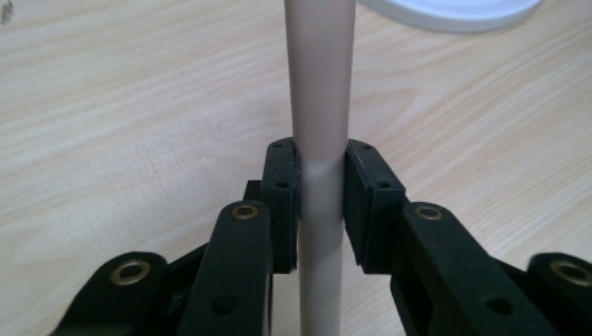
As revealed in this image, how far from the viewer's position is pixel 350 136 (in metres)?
0.176

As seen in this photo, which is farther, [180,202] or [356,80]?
[356,80]

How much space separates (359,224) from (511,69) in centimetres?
19.2

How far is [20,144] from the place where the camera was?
0.502 feet

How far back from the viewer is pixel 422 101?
189 mm

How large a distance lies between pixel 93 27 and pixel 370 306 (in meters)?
0.212

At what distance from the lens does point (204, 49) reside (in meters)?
0.182

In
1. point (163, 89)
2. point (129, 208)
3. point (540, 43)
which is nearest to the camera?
point (129, 208)

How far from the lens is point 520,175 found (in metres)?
0.183

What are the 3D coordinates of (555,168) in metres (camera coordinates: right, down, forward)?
(0.157, 0.000, 0.187)

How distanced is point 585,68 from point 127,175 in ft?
0.983

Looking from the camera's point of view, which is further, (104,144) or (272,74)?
(272,74)

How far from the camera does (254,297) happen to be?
0.052 metres

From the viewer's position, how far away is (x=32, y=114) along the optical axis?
0.519 ft

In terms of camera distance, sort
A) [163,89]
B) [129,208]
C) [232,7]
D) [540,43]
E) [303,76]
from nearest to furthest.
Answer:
[303,76] → [129,208] → [163,89] → [232,7] → [540,43]

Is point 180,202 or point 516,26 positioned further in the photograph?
point 516,26

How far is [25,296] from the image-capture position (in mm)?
135

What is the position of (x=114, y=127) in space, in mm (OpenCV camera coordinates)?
(-94, -21, 161)

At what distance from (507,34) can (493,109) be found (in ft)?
0.215

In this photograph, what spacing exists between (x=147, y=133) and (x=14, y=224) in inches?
2.76

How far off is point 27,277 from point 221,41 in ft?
0.495

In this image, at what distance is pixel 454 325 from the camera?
52mm

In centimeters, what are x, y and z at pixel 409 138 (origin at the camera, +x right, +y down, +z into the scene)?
(6.6, -1.7, 18.1)
